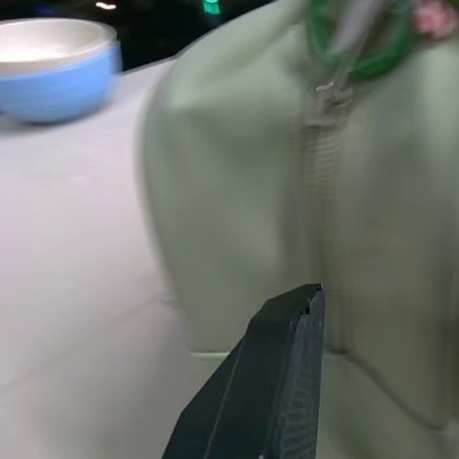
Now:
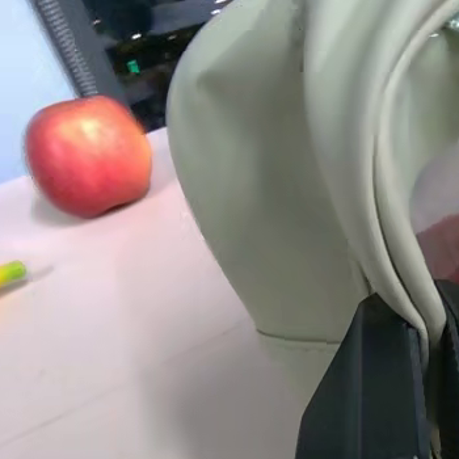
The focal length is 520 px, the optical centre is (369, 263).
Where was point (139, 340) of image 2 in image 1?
out of view
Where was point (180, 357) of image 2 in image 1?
out of view
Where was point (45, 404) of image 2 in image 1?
out of view
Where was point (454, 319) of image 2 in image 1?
on the gripper
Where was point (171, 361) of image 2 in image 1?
out of view
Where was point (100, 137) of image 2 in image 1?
out of view
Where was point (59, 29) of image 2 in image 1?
out of view
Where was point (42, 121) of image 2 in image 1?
out of view
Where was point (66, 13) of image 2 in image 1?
out of view
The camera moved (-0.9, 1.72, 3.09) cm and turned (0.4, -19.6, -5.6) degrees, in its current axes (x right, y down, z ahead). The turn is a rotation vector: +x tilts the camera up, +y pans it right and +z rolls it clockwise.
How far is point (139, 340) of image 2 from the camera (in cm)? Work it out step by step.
Match in image 1: out of view, so can't triangulate
Depth by eye ≈ 25.4 cm
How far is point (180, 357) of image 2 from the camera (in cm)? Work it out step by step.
Match in image 1: out of view, so can't triangulate
Depth by eye ≈ 23.7 cm
